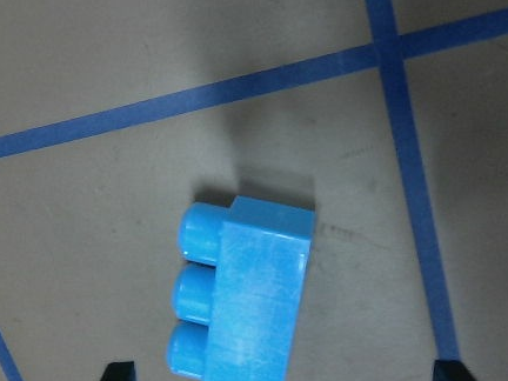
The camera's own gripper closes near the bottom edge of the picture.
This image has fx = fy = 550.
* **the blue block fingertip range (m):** 0.079
